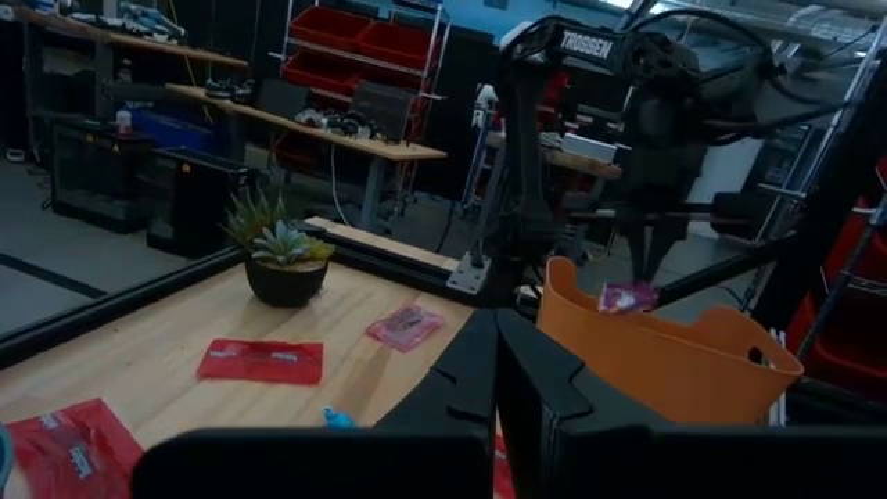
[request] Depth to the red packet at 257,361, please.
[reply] 44 cm
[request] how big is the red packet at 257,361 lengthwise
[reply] 11 cm
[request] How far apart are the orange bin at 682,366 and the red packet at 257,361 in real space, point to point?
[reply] 43 cm
